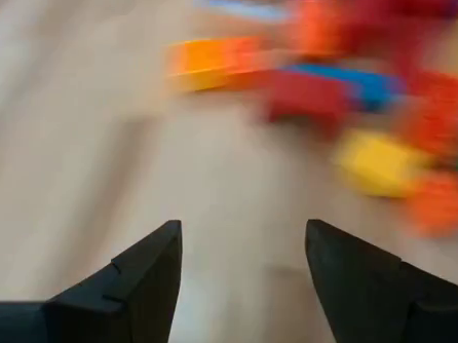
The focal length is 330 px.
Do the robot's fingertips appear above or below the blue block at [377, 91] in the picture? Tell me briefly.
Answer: The robot's fingertips appear below the blue block at [377, 91] in the picture.
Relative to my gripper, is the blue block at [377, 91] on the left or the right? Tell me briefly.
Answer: I'm going with right.
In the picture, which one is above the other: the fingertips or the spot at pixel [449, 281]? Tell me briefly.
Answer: The fingertips appear above the spot at pixel [449, 281] in the picture.
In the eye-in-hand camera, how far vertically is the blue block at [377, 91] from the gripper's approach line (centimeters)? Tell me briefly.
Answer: Should be 3.3 cm up.
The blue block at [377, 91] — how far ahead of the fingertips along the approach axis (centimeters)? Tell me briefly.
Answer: 14.1 cm in the pointing direction.
